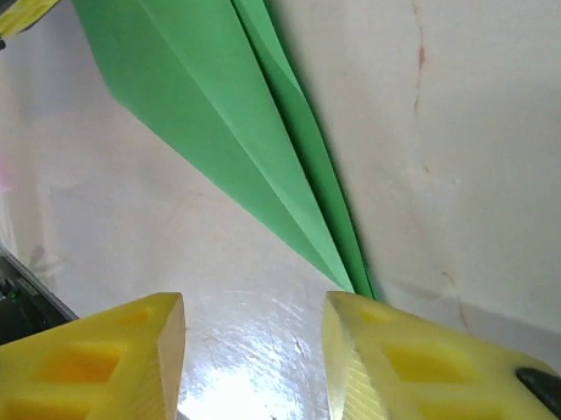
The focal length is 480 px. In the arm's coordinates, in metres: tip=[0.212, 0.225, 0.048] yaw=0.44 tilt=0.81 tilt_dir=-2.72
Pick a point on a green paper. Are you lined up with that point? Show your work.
Green paper: at (175, 59)
Spot straight below the gripper: (364, 237)
Offset right in the picture ≈ -0.073 m
Offset up in the picture ≈ 0.030 m
Picture right, in the arm's axes = (cos(yaw), sin(yaw)) = (cos(0.44), sin(0.44)) = (0.905, 0.426)
Picture up, in the arm's axes = (-sin(yaw), cos(yaw)) = (-0.426, 0.905)
Move = offset right × picture right + offset up × picture up = -0.073 × (0.905, 0.426) + 0.030 × (-0.426, 0.905) = (-0.079, -0.004) m
Target = tip + move = (0.212, 0.225) + (-0.079, -0.004) = (0.133, 0.221) m
Length of the move = √((-0.079)² + (-0.004)²) = 0.079 m
Lined up (within 0.02 m)? 0.079 ≥ 0.02, so no
